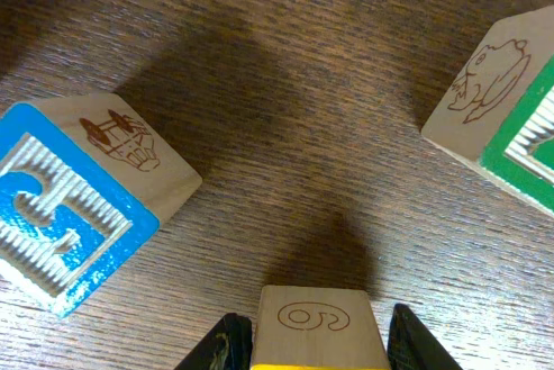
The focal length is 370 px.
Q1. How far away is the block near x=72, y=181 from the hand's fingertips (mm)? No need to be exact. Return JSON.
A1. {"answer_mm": 64}

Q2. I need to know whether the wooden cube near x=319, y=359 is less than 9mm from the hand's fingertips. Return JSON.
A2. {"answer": false}

